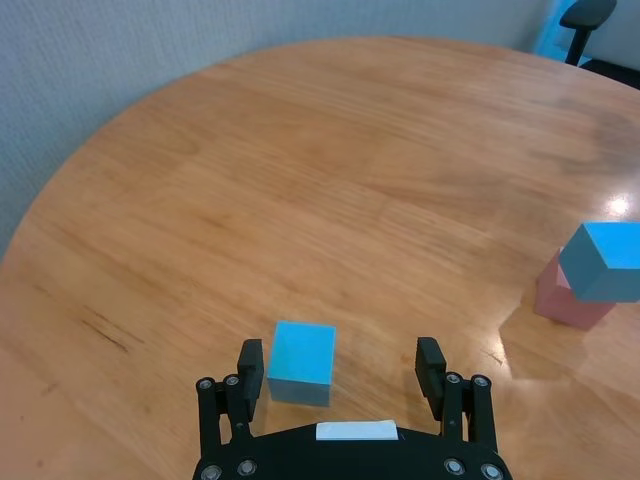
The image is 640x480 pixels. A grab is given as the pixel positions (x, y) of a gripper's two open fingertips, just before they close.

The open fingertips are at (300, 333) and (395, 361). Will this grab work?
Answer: No

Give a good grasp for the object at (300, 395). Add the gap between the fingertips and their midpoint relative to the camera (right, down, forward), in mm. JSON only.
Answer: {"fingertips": [[255, 368], [354, 373]], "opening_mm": 52, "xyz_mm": [-6, 66, 204]}

